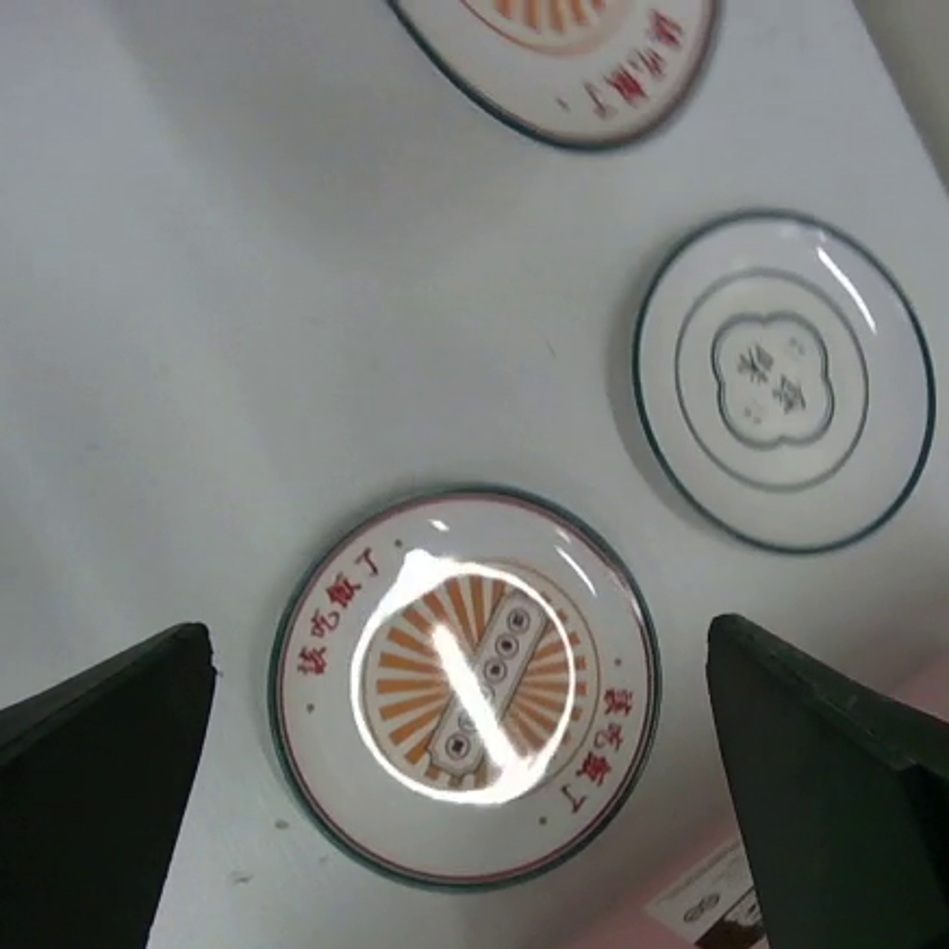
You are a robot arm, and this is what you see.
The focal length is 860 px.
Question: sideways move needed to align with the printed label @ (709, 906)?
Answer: right 3.7 in

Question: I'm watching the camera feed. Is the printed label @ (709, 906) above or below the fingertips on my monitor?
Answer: below

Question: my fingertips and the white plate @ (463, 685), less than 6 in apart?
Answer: nope

